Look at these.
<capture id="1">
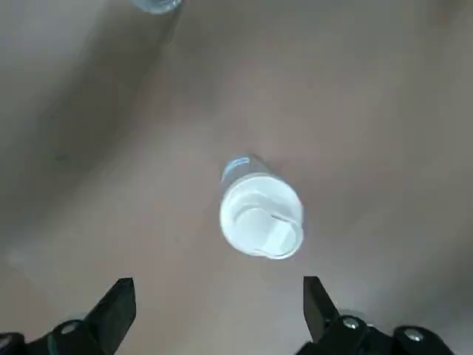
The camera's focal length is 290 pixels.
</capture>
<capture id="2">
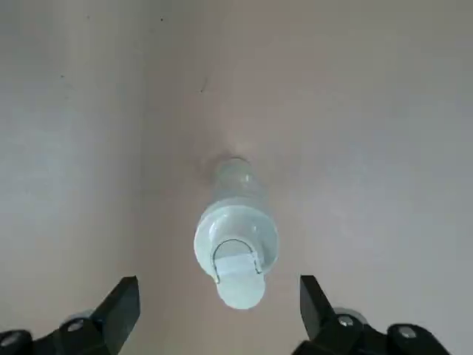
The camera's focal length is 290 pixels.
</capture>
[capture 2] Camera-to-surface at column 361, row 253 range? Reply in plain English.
The depth at the surface at column 361, row 253 is 44.3 cm.
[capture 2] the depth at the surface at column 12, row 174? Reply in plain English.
From where the picture was taken, the surface at column 12, row 174 is about 41.1 cm away.
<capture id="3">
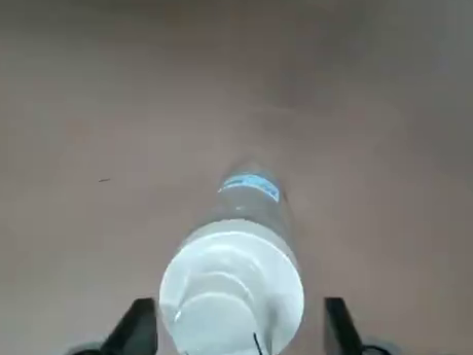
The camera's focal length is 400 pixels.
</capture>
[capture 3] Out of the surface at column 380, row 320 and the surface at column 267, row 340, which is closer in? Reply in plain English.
Checking the surface at column 380, row 320 against the surface at column 267, row 340, the one with less depth is the surface at column 267, row 340.
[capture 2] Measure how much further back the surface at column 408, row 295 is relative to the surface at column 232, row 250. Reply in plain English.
The range offset of the surface at column 408, row 295 beyond the surface at column 232, row 250 is 28.9 cm.
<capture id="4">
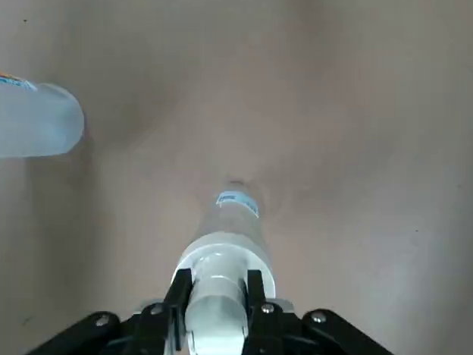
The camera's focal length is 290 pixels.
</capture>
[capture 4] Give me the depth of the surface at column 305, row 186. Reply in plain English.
Along the camera's viewing axis, the surface at column 305, row 186 is 38.0 cm out.
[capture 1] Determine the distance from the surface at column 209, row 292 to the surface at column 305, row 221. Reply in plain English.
The distance separating the surface at column 209, row 292 and the surface at column 305, row 221 is roughly 19.0 cm.
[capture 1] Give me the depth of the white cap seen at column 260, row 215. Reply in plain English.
The estimated depth of the white cap seen at column 260, row 215 from the camera is 18.9 cm.
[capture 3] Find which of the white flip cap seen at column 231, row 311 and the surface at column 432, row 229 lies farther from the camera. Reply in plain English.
For the white flip cap seen at column 231, row 311 versus the surface at column 432, row 229, the deeper object is the surface at column 432, row 229.
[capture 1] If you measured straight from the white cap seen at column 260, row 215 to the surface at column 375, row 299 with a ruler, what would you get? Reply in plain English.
The distance separating the white cap seen at column 260, row 215 and the surface at column 375, row 299 is roughly 39.5 cm.
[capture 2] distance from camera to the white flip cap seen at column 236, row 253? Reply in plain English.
The estimated depth of the white flip cap seen at column 236, row 253 from the camera is 16.9 cm.
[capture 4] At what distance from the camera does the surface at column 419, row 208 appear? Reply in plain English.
The surface at column 419, row 208 appears at a camera distance of 38.2 cm.
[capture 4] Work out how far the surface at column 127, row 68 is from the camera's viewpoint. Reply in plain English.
Seen from the camera, the surface at column 127, row 68 lies at a depth of 36.5 cm.
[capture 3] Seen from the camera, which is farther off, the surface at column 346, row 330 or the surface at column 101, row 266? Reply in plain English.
For the surface at column 346, row 330 versus the surface at column 101, row 266, the deeper object is the surface at column 101, row 266.
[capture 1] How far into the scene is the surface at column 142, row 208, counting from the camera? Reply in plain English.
The camera is separated from the surface at column 142, row 208 by 43.1 cm.
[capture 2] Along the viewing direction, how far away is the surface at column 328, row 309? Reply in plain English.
The z-distance from the camera to the surface at column 328, row 309 is 10.7 cm.
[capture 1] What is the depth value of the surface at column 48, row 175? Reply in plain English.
The camera sees the surface at column 48, row 175 at a depth of 41.8 cm.
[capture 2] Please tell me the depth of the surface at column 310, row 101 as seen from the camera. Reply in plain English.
The range from the camera to the surface at column 310, row 101 is 39.3 cm.
